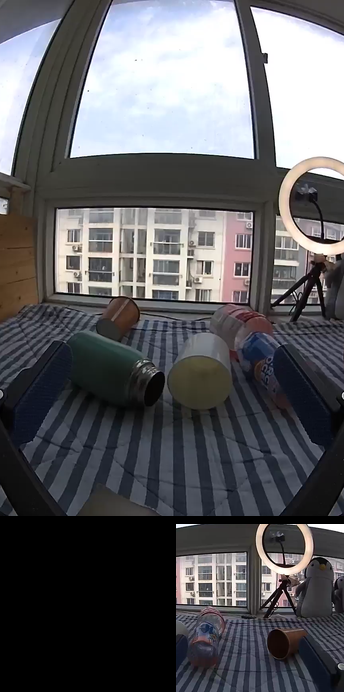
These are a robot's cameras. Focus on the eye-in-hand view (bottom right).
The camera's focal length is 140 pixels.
Looking at the striped quilt at (242, 689) and the point at (262, 600), the one further back is the point at (262, 600).
Looking at the point at (337, 551) and the point at (297, 668), the one further back is the point at (337, 551).
Looking at the point at (317, 559) and the point at (208, 576), the one further back is the point at (208, 576).
